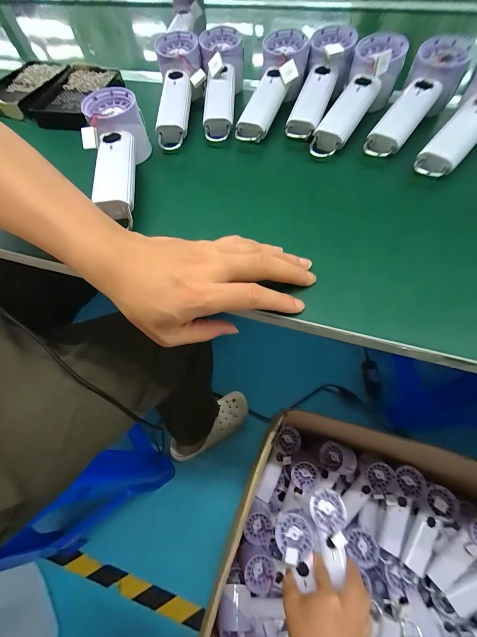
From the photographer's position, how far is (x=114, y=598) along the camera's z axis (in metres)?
0.70

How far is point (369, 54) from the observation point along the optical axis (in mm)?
334

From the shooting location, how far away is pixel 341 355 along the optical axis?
90.5cm

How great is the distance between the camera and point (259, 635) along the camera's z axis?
1.629 ft

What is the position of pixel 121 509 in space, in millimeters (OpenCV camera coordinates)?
(-358, 583, 785)

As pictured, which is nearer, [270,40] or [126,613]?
[270,40]

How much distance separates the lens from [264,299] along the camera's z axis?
20.6cm

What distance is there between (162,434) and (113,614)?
443mm

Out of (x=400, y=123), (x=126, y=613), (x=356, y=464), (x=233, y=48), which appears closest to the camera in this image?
(x=400, y=123)

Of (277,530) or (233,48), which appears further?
(277,530)

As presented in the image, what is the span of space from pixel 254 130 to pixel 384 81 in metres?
0.18

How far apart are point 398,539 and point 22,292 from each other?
39.21 inches

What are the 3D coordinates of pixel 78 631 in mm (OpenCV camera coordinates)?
(-409, 798, 657)

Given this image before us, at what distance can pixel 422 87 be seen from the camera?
31.3 centimetres

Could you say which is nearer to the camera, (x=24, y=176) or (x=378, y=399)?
(x=24, y=176)

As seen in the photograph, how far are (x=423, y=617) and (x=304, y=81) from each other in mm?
997

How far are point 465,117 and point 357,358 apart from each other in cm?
73.0

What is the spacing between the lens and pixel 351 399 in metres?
0.91

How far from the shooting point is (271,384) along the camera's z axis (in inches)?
37.96

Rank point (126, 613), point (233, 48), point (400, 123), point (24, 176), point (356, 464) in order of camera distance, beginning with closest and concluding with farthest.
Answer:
1. point (24, 176)
2. point (400, 123)
3. point (233, 48)
4. point (356, 464)
5. point (126, 613)

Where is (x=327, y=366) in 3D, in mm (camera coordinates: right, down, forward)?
(317, 170, 919)

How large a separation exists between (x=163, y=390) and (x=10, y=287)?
43.3 cm

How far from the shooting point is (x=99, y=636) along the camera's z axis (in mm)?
654
